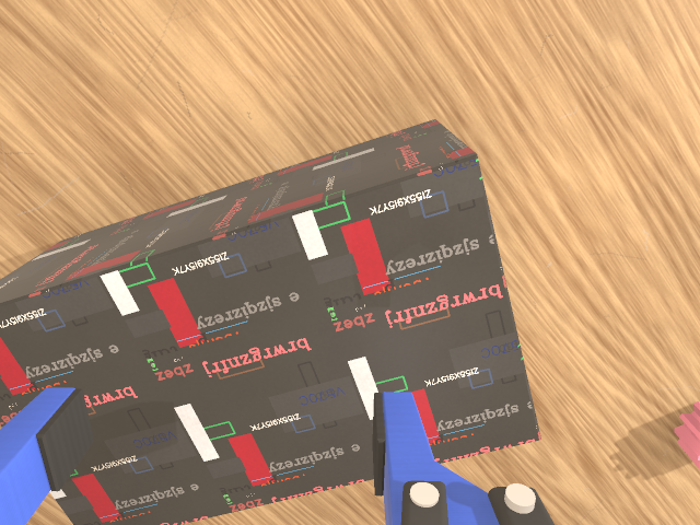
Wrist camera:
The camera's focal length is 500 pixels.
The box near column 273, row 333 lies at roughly fourteen centimetres from the camera.
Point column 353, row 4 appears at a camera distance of seventeen centimetres.
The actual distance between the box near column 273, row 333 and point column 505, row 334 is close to six centimetres.
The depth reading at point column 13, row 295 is fourteen centimetres.
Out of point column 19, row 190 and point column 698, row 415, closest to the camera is point column 19, row 190.
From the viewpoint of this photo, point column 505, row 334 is fourteen centimetres away.
